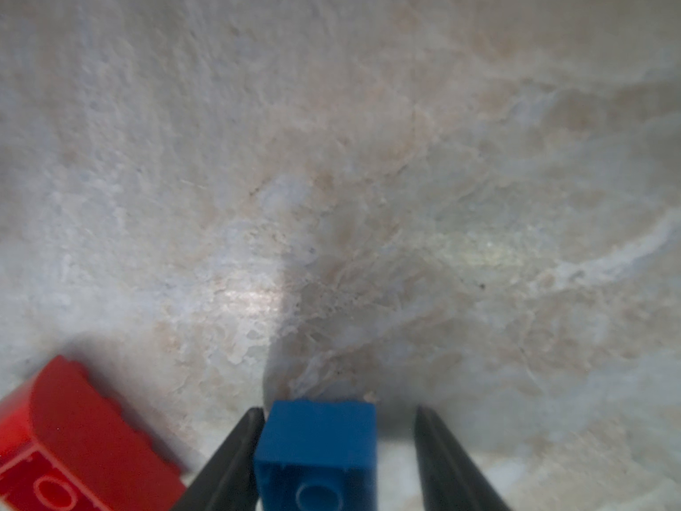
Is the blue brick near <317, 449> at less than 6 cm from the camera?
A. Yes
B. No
B.

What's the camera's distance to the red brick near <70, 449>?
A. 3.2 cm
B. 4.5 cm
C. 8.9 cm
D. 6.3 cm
C.

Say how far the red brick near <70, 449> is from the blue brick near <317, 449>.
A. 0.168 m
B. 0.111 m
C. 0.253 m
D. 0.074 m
D.

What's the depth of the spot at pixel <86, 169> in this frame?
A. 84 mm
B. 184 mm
A.

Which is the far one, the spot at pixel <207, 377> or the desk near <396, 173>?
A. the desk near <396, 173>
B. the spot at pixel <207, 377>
B.

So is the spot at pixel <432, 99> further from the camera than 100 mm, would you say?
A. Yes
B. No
B.

